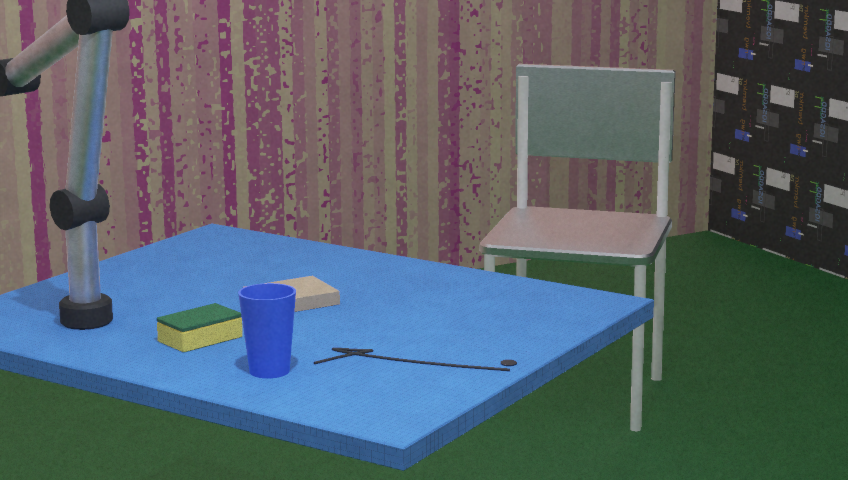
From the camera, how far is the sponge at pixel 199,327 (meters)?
The camera sees the sponge at pixel 199,327 at a depth of 2.25 m.
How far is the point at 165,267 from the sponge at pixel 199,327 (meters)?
Taking depth into account, the point at 165,267 and the sponge at pixel 199,327 are 0.41 m apart.
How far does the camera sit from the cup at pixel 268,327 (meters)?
Measured from the camera, the cup at pixel 268,327 is 2.11 m away.
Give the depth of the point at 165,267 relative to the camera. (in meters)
From the lens, the point at 165,267 is about 2.63 m away.
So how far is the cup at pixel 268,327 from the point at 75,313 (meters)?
The real-world distance between the cup at pixel 268,327 and the point at 75,313 is approximately 0.36 m.
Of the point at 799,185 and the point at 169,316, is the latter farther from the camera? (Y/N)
N
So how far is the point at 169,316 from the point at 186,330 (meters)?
Taking depth into account, the point at 169,316 and the point at 186,330 are 0.06 m apart.
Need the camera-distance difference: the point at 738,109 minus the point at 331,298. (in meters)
The additional distance from the camera to the point at 738,109, beyond the point at 331,298, is 3.40 m.
